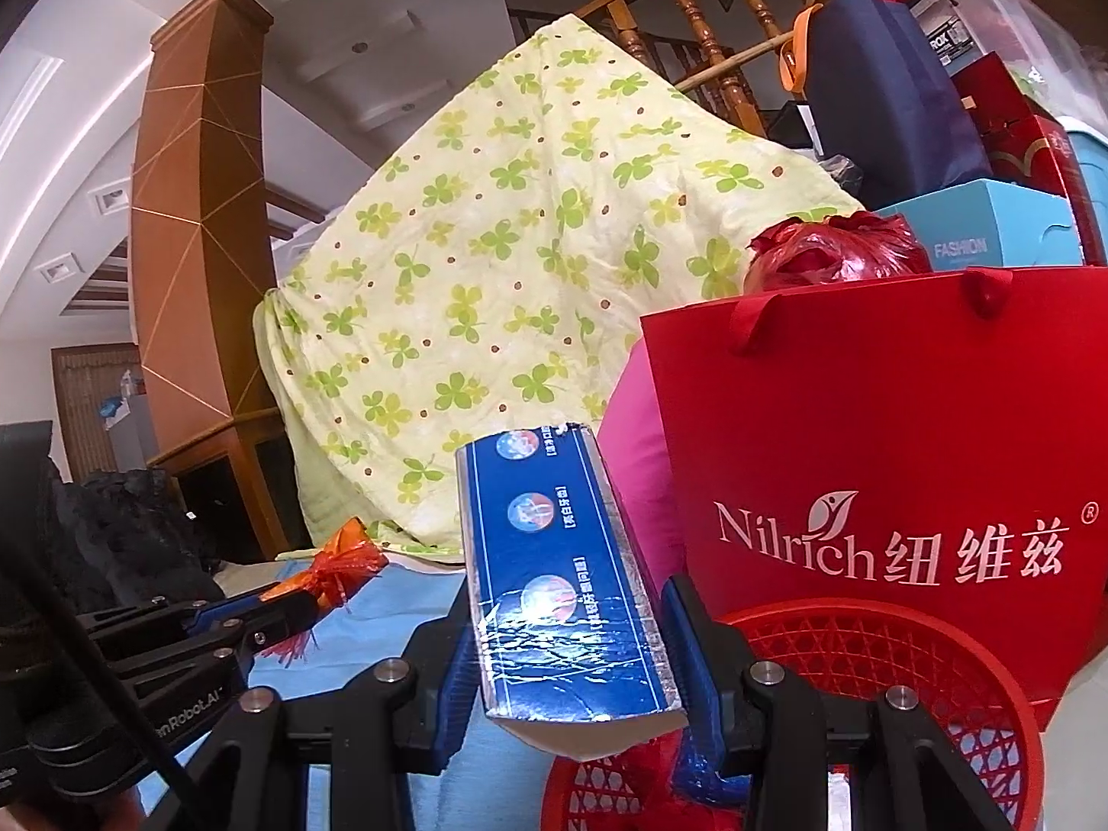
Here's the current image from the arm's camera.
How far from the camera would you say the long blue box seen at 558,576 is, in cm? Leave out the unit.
10.6
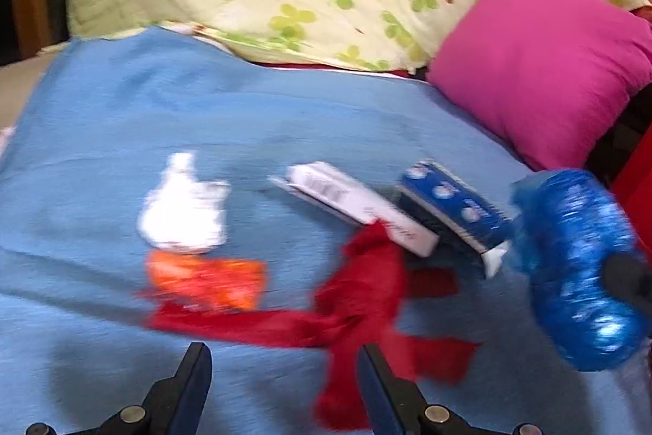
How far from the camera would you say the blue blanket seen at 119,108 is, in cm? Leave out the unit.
36.5
